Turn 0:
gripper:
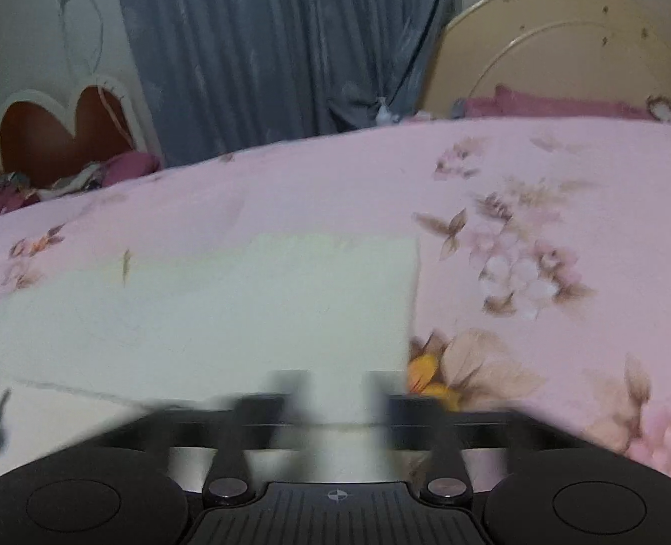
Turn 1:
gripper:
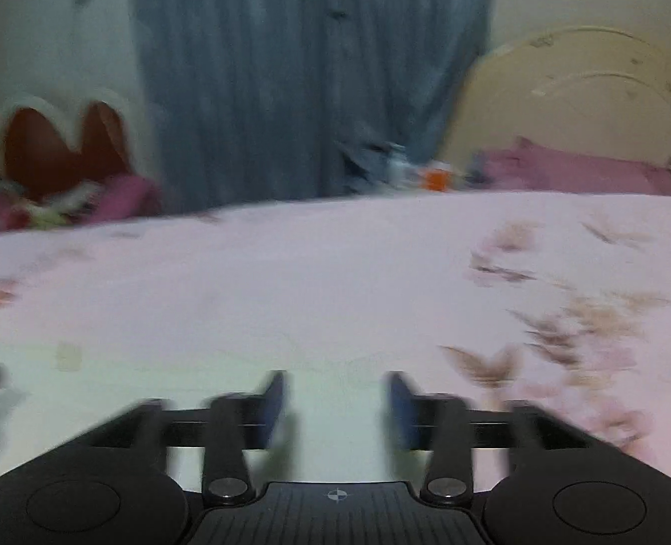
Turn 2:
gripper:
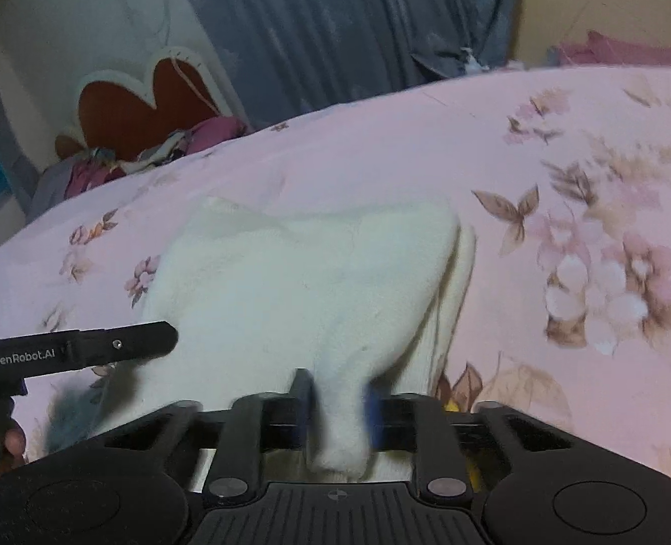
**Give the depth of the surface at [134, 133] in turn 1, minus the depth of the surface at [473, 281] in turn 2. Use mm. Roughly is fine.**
1165 millimetres.

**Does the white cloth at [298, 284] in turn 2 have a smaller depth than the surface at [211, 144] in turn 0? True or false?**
True.

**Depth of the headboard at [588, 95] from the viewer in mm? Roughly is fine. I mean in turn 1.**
1128 millimetres.

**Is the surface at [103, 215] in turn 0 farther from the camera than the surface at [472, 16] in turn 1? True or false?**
False.

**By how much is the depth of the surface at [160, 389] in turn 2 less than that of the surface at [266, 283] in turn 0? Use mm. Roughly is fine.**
103 millimetres.

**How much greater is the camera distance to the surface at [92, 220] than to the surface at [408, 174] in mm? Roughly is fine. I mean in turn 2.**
217 millimetres.

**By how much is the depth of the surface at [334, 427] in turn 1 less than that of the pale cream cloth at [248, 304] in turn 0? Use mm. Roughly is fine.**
80 millimetres.

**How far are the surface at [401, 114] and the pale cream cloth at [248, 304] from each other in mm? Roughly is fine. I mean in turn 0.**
1326 millimetres.

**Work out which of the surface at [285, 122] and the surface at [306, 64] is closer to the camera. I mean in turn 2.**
The surface at [285, 122].

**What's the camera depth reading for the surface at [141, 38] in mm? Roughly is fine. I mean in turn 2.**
1347 millimetres.

